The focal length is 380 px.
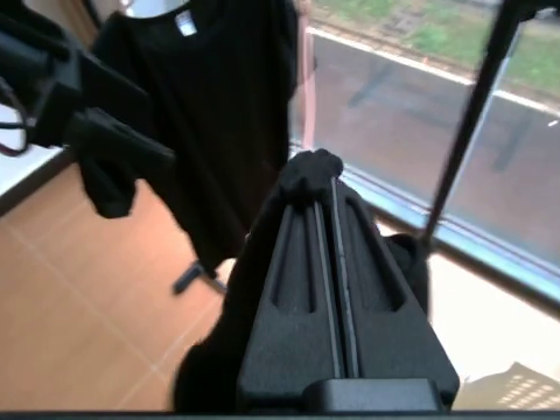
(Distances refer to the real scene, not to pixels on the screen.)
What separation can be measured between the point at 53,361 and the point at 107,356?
0.676 ft

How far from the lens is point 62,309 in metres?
1.480

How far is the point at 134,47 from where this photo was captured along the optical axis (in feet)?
2.012

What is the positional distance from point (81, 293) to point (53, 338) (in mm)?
186

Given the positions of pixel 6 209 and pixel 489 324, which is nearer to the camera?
pixel 489 324

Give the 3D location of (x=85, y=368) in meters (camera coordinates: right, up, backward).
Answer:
(-0.684, -0.559, -1.331)

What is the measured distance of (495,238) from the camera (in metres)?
1.264

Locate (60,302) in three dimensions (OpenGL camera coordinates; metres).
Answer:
(-0.867, -0.368, -1.498)

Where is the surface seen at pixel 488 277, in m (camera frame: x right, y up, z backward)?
(0.708, -0.229, -1.238)

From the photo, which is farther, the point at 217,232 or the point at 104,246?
the point at 104,246

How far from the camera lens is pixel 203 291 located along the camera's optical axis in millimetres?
1422

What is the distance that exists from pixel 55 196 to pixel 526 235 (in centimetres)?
195.4

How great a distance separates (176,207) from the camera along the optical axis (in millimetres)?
847

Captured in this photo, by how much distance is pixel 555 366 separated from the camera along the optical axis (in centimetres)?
106.7

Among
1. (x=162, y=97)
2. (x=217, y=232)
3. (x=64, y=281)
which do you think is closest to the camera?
(x=162, y=97)

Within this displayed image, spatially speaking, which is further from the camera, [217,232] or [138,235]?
[138,235]

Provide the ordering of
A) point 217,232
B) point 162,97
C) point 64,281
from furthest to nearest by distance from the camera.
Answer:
point 64,281, point 217,232, point 162,97

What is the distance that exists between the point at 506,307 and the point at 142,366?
1.238 metres

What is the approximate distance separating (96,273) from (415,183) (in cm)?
131.4

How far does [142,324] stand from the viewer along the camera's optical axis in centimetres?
139.5

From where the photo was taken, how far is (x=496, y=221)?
4.014 feet

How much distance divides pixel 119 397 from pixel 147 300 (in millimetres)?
338

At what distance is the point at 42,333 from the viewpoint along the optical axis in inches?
56.43
